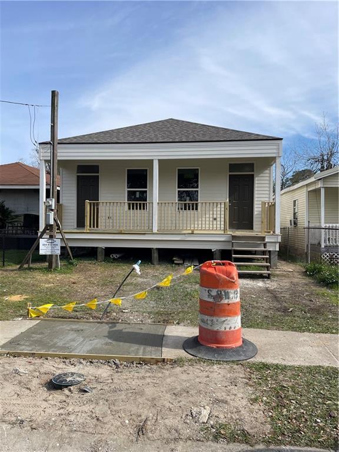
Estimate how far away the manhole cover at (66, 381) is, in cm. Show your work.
Edges: (50, 382), (85, 376)
Actual size ≈ 33.4 cm
Size in the image = √((85 - 50)² + (382 - 376)²) = 36 px
Focal length ≈ 320 px
Depth = focal length × actual size / size in the image = 320 × 33.4 / 36 = 296.9 cm
